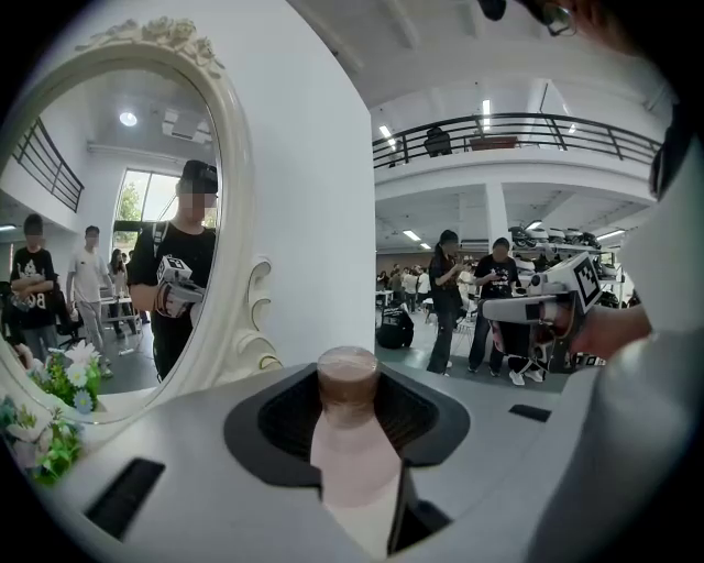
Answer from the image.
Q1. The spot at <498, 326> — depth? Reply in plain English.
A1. Looks like 7.0 in.

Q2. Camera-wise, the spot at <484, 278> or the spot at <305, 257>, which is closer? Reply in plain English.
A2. It's the spot at <305, 257>.

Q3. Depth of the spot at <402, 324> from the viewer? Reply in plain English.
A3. Around 96.3 in.

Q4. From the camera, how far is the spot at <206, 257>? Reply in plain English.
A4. 7.8 in.

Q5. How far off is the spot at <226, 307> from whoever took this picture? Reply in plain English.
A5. The depth is 8.1 in.

